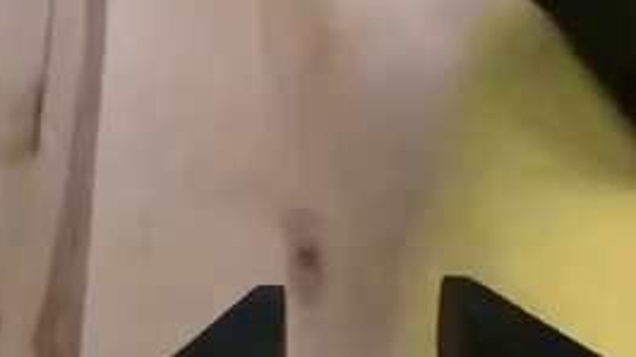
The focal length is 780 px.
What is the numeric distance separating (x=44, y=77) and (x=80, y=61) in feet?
0.037

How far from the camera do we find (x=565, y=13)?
0.520ft

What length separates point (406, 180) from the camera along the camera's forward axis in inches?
6.95

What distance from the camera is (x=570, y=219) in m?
0.160

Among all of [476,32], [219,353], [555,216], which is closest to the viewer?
[219,353]

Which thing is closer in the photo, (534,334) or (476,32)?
(534,334)

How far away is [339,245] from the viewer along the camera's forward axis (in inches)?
6.67

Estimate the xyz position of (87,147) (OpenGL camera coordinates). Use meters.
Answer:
(-0.060, 0.008, -0.201)

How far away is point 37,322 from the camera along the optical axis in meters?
0.171

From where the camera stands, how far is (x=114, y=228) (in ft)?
0.601

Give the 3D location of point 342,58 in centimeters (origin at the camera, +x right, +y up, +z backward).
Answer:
(0.6, 3.1, -20.4)

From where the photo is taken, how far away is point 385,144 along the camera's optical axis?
0.184 metres

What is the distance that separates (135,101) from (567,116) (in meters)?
0.110

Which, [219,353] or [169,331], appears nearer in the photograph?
[219,353]

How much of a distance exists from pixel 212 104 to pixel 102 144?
31 millimetres

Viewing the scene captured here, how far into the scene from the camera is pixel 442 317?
0.103m

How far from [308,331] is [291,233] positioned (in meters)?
0.025

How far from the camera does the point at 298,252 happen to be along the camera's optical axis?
17.0 cm

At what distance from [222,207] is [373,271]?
4.0cm

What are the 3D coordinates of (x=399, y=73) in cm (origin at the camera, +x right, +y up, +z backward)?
(2.0, 2.7, -19.8)

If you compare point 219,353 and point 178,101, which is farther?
point 178,101

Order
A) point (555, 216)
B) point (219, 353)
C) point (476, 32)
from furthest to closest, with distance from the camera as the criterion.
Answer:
point (476, 32)
point (555, 216)
point (219, 353)

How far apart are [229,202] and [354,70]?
0.049 metres
